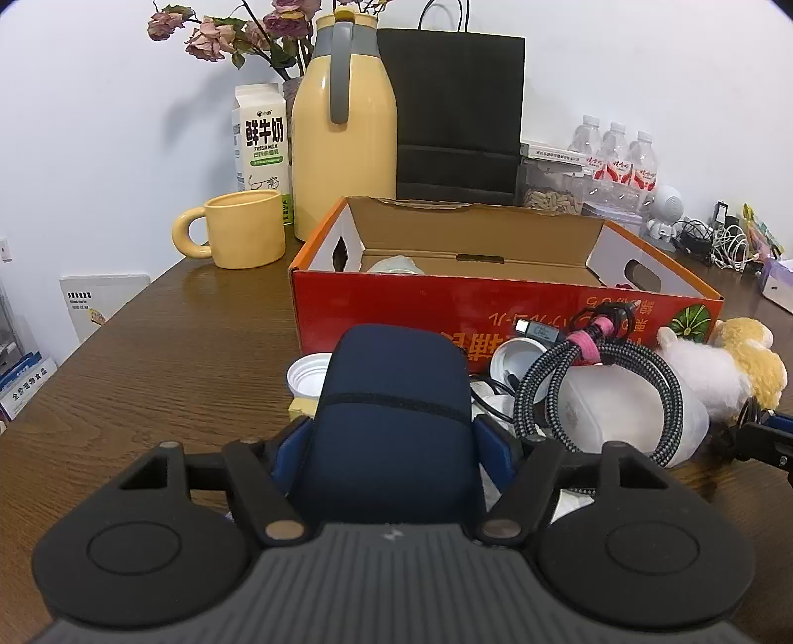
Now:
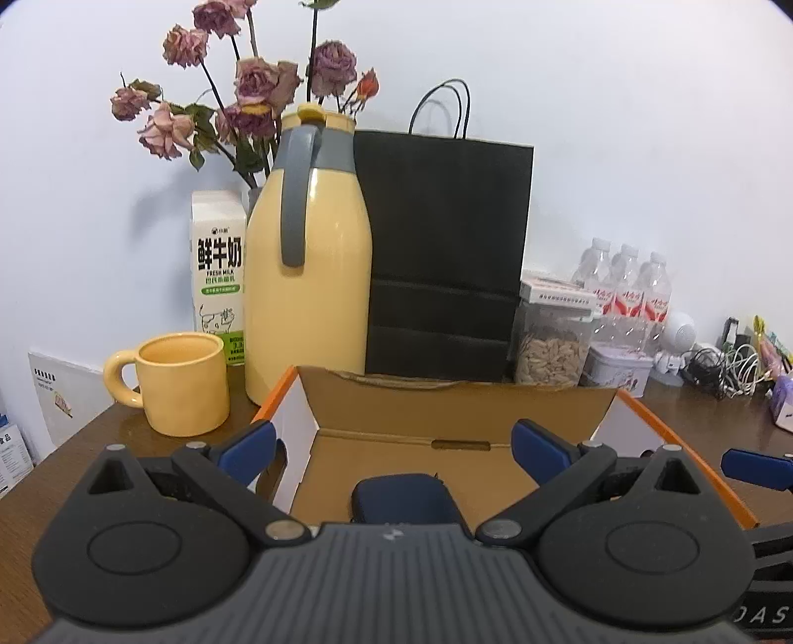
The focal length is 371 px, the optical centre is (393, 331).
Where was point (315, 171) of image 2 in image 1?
[351, 56]
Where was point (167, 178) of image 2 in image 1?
[198, 86]
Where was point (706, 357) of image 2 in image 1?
[695, 228]
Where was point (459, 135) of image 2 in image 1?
[461, 30]
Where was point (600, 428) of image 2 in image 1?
[593, 254]
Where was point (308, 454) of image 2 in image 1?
[359, 263]
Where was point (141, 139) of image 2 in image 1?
[189, 47]
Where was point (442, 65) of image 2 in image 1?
out of view
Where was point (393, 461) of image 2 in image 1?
[427, 267]
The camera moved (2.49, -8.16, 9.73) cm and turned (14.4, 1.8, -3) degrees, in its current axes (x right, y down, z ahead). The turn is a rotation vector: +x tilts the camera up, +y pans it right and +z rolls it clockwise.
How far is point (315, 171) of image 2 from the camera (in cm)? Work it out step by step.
Match in image 1: (351, 56)
Lens distortion: too large to triangulate
Depth by eye ≈ 32.7 cm
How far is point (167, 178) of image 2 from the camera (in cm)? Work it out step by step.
Match in image 1: (198, 86)
Lens distortion: too large to triangulate
Depth by eye ≈ 55.8 cm
